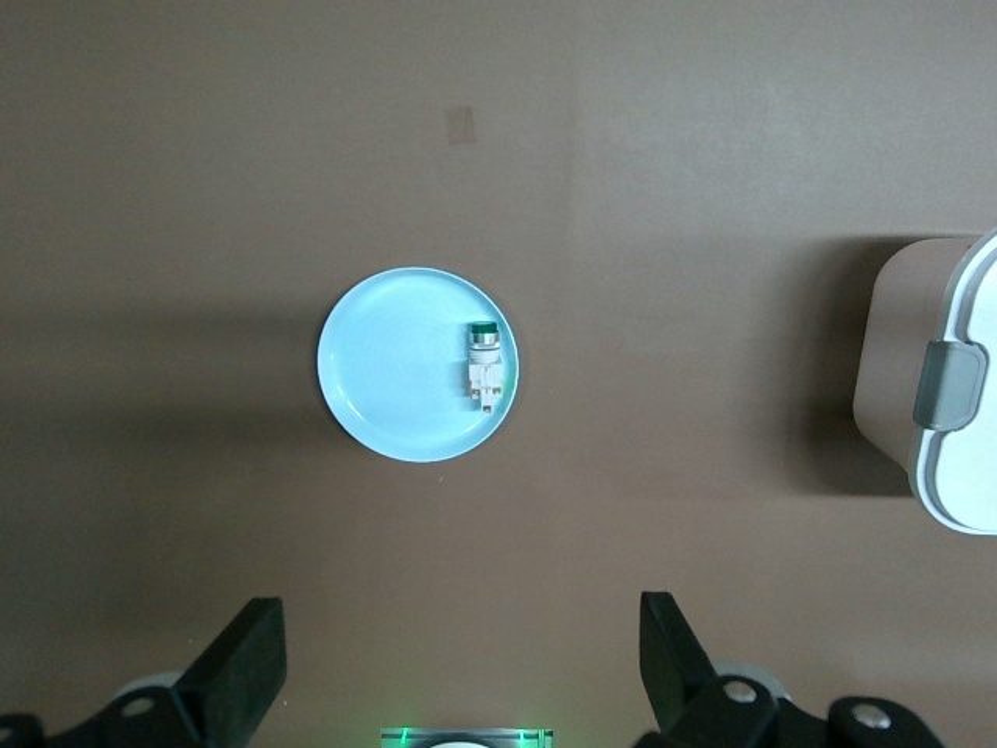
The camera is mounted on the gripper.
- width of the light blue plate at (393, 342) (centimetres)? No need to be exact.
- 18 cm
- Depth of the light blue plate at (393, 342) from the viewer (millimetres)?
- 565 mm
